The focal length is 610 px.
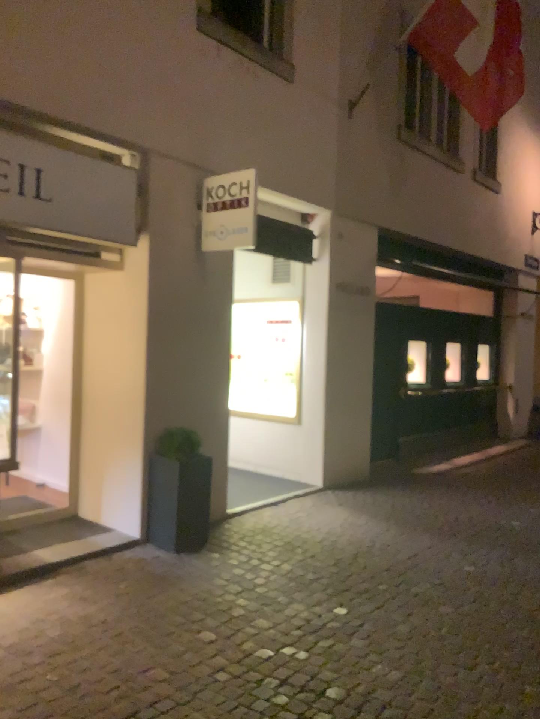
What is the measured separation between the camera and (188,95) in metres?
4.93

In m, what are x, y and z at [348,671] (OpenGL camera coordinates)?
(0.40, -1.59, -3.01)

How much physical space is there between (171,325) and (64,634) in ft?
7.87

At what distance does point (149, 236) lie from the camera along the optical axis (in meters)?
4.80

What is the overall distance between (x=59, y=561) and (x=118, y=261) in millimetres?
2284

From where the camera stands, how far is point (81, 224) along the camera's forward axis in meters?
4.35

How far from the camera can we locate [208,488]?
4.97 meters

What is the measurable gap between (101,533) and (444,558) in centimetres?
265

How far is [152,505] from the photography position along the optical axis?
15.7 feet

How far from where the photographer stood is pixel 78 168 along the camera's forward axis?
14.1 feet

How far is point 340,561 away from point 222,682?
5.78 feet

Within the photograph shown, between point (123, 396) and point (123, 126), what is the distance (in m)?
2.09

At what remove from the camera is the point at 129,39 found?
178 inches

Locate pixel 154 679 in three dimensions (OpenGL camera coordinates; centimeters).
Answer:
(-55, -158, -293)

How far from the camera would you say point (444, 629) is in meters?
3.47

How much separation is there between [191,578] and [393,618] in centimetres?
138

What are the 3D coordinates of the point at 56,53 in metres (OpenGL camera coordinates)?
(-1.42, 2.00, -4.06)

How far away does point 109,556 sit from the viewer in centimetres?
444
